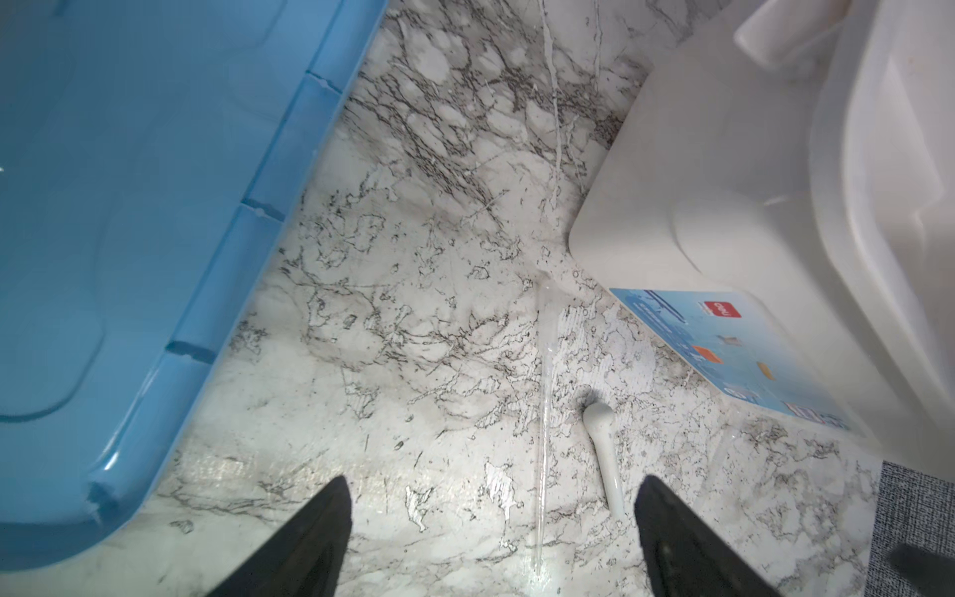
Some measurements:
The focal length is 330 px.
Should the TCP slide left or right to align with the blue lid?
Left
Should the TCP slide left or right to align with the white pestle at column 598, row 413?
Right
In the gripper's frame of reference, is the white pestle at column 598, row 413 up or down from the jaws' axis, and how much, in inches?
3.9 inches down
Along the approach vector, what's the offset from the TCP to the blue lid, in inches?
4.9 inches
